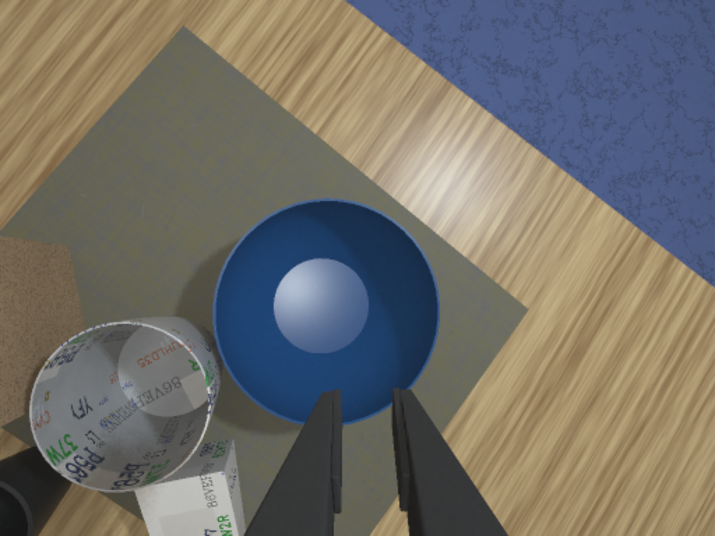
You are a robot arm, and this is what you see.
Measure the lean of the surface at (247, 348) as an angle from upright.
Around 32°
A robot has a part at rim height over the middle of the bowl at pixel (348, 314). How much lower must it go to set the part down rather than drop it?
Around 6.9 cm
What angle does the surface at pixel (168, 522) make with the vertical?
Around 66°
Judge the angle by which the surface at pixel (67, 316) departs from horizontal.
Around 90°
